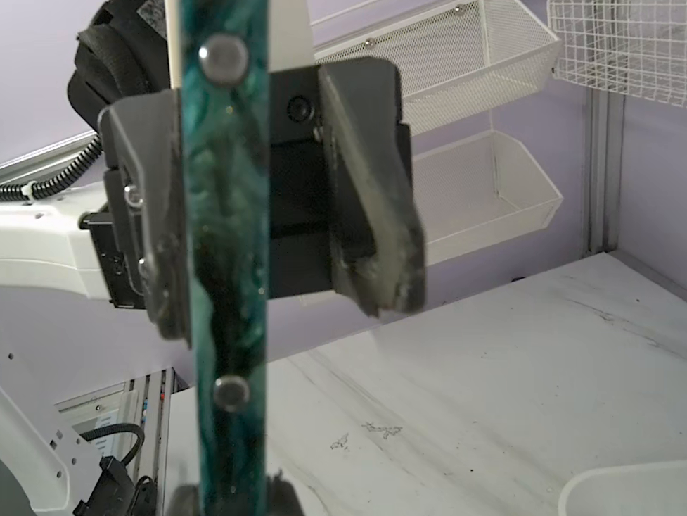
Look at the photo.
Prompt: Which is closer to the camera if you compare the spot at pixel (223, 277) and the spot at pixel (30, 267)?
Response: spot at pixel (223, 277)

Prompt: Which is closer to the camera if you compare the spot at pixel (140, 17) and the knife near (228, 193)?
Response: knife near (228, 193)

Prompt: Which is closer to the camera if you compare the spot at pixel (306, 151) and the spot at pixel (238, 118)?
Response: spot at pixel (238, 118)

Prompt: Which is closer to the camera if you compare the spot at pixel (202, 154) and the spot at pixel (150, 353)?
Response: spot at pixel (202, 154)

